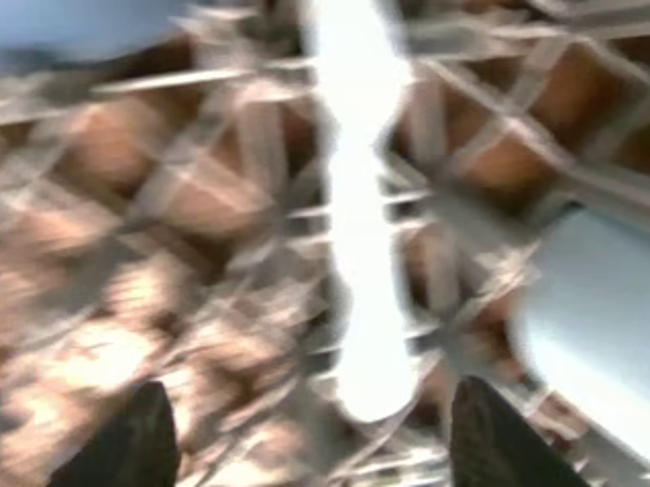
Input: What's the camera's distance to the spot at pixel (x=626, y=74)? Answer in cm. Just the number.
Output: 21.7
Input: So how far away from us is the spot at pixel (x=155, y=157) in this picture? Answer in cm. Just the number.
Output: 22.2
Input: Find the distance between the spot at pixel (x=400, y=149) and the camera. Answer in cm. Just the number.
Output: 21.5
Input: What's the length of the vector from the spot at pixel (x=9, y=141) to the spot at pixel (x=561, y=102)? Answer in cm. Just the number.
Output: 18.3
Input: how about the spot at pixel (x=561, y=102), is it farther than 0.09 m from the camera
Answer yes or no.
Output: yes
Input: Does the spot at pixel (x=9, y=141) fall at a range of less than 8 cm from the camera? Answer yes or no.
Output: no
